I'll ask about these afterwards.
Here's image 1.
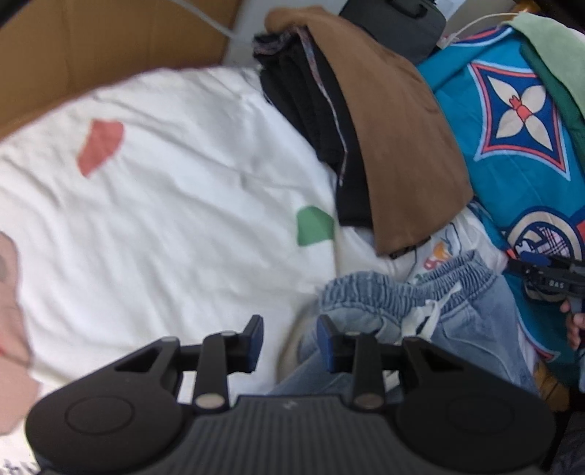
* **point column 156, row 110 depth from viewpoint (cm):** 24.5
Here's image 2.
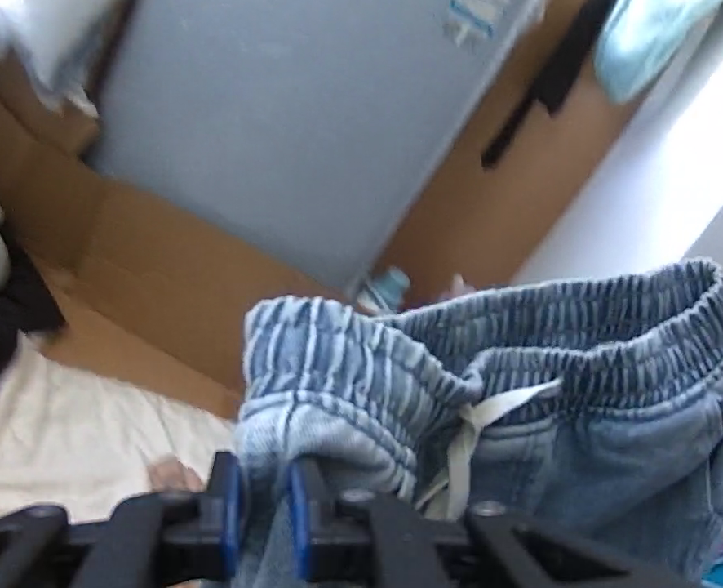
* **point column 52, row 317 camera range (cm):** 72.7
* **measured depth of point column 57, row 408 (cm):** 64.1
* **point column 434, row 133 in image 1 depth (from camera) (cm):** 29.4
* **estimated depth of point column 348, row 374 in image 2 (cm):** 14.9
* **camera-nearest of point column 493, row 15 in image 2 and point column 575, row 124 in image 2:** point column 493, row 15 in image 2
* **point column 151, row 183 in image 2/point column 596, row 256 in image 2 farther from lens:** point column 596, row 256 in image 2
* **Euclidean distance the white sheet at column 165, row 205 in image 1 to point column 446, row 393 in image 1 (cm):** 23.5
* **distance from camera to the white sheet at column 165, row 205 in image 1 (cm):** 21.6
